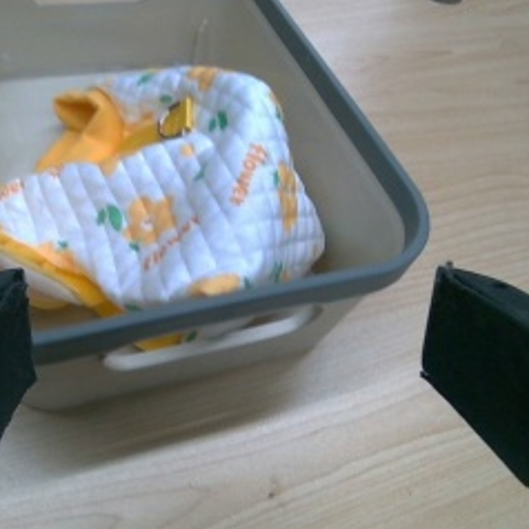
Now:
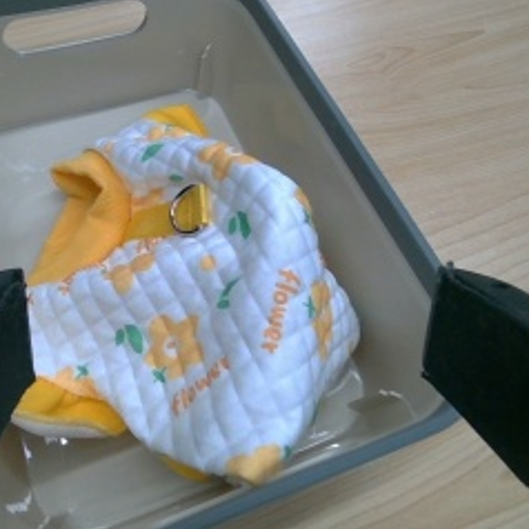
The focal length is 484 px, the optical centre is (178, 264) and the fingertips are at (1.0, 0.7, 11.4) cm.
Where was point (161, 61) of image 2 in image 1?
[162, 31]
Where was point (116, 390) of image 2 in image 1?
[93, 257]
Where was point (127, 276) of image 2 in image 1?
[114, 162]
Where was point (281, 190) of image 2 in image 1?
[257, 89]
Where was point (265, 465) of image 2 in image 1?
[225, 288]
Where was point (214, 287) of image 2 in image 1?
[192, 169]
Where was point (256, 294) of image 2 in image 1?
[228, 161]
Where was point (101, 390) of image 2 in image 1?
[78, 259]
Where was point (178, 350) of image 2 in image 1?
[154, 223]
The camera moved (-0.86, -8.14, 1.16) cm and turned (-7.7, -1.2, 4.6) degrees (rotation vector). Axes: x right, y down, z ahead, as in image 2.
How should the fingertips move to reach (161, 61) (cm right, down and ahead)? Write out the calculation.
Same point in image 1: (162, 31)
Lens distortion: small
Corrected for the turn = (162, 31) rotated by (7.7, 1.2, -4.6) degrees = (148, -53)
Parallax in y = -53 - 61 = -114 px
Pixels from centre = -53 - 264 = -317 px
Depth = (focal length · move down - pixels from centre · move ahead) / parallax = (484 · (-8.14) - (-317) · 1.16) / (-114) = (-3939.76 - (-367.72)) / (-114) = -3572.04 / (-114) = 31.3 cm
Right of the camera ≈ -1.1 cm
Down from the camera ≈ -13.3 cm
Offset = (right, down, depth) - fingertips = (-1.1, -13.3, 31.3) - (1.0, 0.7, 11.4) = (-2.1, -14.0, 19.9) cm
Is that point where the fingertips would close? no
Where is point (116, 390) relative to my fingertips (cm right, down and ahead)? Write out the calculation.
Same point in image 1: (93, 257)
Lens distortion: small
Corrected for the turn = (93, 257) rotated by (7.7, 1.2, -4.6) degrees = (100, 198)
Parallax in y = 198 - 390 = -192 px
Pixels from centre = 198 - 264 = -66 px
Depth = (focal length · move down - pixels from centre · move ahead) / parallax = (484 · (-8.14) - (-66) · 1.16) / (-192) = (-3939.76 - (-76.56)) / (-192) = -3863.2 / (-192) = 20.1 cm
Right of the camera = (x - centre x) · depth / focal length = (116 - 178) · 20.1 / 484 = -2.6 cm
Down from the camera = (y - centre y) · depth / focal length = (390 - 264) · 20.1 / 484 = 5.2 cm
Offset = (right, down, depth) - fingertips = (-2.6, 5.2, 20.1) - (1.0, 0.7, 11.4) = (-3.6, 4.5, 8.7) cm
Is that point where the fingertips would close? no
